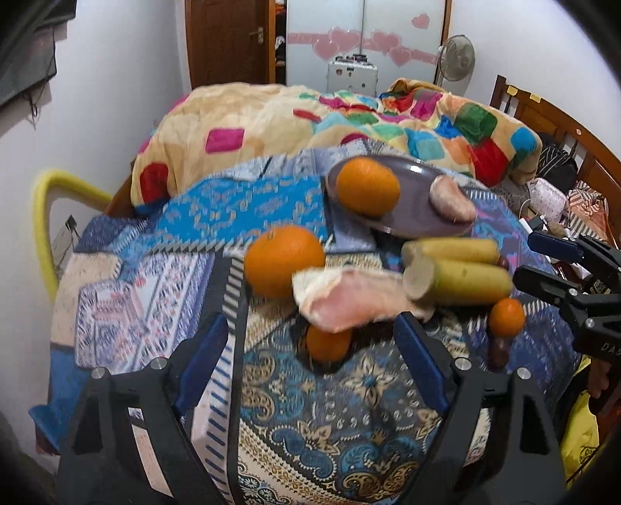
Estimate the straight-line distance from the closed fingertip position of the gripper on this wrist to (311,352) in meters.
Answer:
0.031

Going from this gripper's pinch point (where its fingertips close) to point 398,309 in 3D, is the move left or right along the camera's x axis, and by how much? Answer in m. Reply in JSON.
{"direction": "right", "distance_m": 0.059}

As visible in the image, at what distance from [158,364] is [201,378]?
17 mm

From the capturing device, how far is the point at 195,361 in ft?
0.230

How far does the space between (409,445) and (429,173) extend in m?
0.338

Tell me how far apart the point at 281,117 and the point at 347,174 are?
0.416 meters

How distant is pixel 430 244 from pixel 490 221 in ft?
0.582

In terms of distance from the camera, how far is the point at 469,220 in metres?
0.226

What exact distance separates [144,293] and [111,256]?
9.55 inches

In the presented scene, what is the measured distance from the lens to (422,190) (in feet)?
0.964

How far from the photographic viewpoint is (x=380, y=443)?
107mm

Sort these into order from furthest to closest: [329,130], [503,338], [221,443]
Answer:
[329,130]
[503,338]
[221,443]

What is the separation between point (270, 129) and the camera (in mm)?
493

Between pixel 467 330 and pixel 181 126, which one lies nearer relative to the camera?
pixel 467 330

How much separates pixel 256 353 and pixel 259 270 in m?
0.060

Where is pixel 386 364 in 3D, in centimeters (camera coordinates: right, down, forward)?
(5.3, 8.0, 14.9)

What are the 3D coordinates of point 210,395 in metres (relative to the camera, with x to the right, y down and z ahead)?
(-0.069, 0.099, 0.130)

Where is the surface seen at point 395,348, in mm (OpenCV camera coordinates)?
(62, 72, 158)

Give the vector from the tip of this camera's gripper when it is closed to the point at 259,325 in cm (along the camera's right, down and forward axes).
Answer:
(-3.9, 2.2, 4.1)

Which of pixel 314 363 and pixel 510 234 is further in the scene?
pixel 510 234

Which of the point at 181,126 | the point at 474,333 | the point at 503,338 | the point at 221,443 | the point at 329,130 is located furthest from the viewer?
the point at 181,126

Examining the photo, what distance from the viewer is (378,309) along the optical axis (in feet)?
0.475

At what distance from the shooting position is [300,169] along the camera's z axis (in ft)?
1.432

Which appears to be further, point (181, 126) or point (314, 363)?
point (181, 126)

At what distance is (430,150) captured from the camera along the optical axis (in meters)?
0.530

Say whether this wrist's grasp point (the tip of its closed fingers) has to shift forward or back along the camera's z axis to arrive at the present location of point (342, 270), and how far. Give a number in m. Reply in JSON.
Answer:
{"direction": "forward", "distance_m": 0.036}

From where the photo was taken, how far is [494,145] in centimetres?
49.4
